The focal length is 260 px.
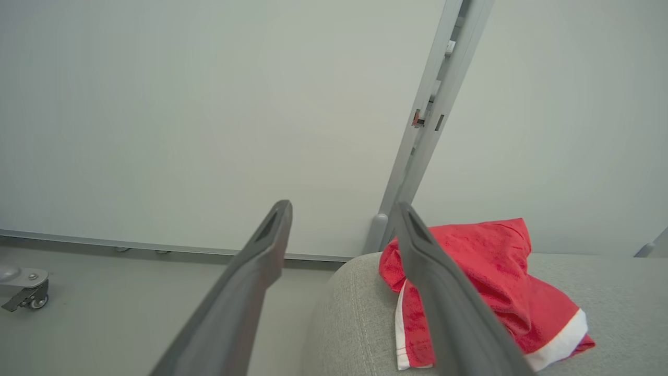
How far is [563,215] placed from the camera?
2.324ft

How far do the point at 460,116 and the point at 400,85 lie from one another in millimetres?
152

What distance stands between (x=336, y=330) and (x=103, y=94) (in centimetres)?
56.2

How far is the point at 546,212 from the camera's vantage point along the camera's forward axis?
69.7 cm

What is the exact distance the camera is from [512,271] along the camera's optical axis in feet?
0.68

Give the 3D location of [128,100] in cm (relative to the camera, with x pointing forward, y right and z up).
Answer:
(45.8, -37.8, 16.0)

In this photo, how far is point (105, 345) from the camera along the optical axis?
0.48 m

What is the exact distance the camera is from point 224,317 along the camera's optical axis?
6.2 cm

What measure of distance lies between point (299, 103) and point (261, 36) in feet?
0.42

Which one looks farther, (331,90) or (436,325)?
(331,90)

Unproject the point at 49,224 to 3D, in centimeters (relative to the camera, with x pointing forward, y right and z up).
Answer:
(56.9, -67.2, -8.9)

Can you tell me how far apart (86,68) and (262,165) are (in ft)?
1.14

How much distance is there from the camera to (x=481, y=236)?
24.8 centimetres

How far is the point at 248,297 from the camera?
7.0 cm

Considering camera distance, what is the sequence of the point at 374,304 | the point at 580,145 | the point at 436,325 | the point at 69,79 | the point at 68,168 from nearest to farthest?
the point at 436,325
the point at 374,304
the point at 69,79
the point at 68,168
the point at 580,145

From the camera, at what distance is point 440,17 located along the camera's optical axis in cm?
44.5

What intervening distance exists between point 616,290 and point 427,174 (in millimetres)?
367

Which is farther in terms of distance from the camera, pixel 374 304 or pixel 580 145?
pixel 580 145

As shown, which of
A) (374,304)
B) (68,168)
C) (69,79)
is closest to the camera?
(374,304)

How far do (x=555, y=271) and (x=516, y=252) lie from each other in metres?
0.25

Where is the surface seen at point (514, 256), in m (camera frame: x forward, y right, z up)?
(0.216, 0.156, -0.060)

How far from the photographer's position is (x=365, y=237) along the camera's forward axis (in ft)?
2.24

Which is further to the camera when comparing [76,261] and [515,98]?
[76,261]
